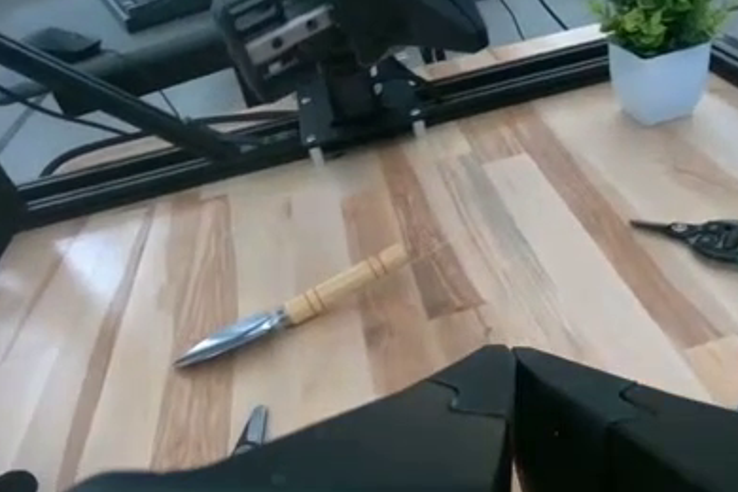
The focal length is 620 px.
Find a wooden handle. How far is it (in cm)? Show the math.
Pixel: (307, 305)
Endpoints: (287, 316), (406, 252)
Size in the image = sqrt((406 - 287)^2 + (316 - 252)^2) = 135 px
Physical size ≈ 9.2 cm
Distance from the camera = focal length * physical size / size in the image = 620 * 9.2 / 135 = 42.3 cm
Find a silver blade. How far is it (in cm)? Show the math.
Pixel: (252, 328)
Endpoints: (176, 365), (283, 312)
Size in the image = sqrt((283 - 176)^2 + (365 - 312)^2) = 119 px
Physical size ≈ 7.7 cm
Distance from the camera = focal length * physical size / size in the image = 620 * 7.7 / 119 = 40.1 cm
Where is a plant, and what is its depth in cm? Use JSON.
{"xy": [661, 16], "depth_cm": 49.2}
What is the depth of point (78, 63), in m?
0.79
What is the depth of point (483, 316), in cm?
40.1
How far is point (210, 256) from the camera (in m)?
0.51
